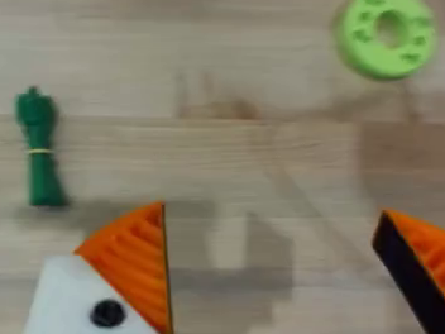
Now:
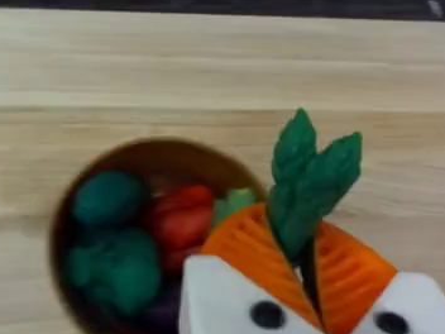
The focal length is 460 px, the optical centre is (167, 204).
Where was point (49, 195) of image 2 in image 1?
out of view
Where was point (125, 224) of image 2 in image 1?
out of view
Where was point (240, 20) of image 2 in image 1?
out of view
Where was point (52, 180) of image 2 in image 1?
out of view
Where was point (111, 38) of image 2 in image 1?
out of view
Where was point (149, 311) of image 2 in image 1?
out of view
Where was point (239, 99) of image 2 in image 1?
out of view
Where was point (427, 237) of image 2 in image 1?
out of view
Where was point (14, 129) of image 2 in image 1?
out of view
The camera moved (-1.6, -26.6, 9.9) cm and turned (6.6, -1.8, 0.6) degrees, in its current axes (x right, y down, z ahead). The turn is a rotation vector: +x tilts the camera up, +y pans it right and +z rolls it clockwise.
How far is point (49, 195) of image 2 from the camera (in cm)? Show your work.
Match in image 1: out of view, so can't triangulate
Depth by eye ≈ 36.5 cm
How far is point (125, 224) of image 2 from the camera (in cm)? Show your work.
Match in image 1: out of view, so can't triangulate
Depth by eye ≈ 29.3 cm
